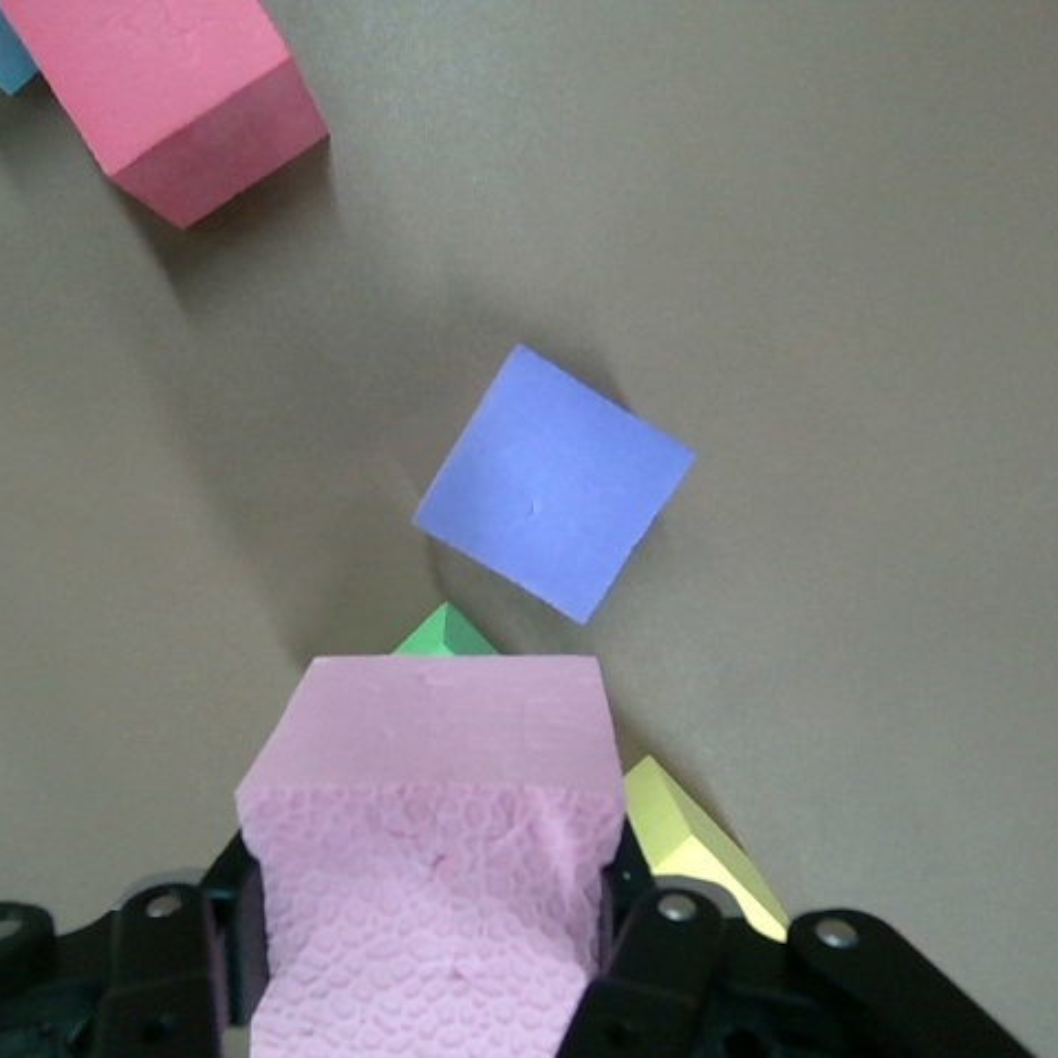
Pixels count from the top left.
Compared with 3.4 inches, is the blue block at [556, 479] narrower?
A) No B) Yes
-> B
The camera is staying still. Which way should the pink block at [188, 100] move so it's centred from side to side in the photo?
A) right B) left
-> A
Regarding the picture, is the yellow block at [682, 843] down or up from the pink block at [188, 100]?
A) down B) up
-> A
The yellow block at [682, 843] stays put; if you carried the pink block at [188, 100] there, would you move it right or left across the image?
A) right B) left
-> A
Direction check: does moving the pink block at [188, 100] to the blue block at [556, 479] mean going left or right in the image?
A) left B) right
-> B
